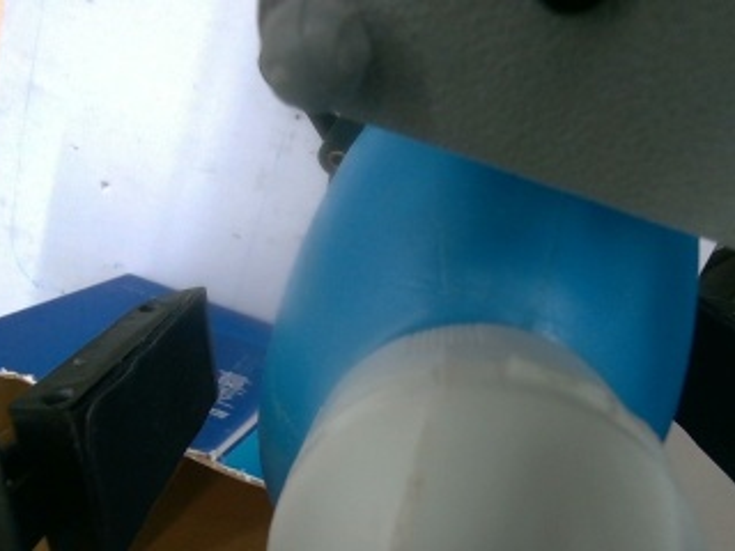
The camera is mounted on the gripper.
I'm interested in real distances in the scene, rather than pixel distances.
- direct distance point (203, 44)–point (235, 134): 6.0 cm
- point (145, 182) distance from viewpoint: 36.1 cm
- real distance point (53, 88) to point (166, 423): 36.0 cm
- nearest to cam (point (166, 423)|point (53, 88)): point (166, 423)
- less depth (point (430, 182) vs point (203, 44)): point (430, 182)
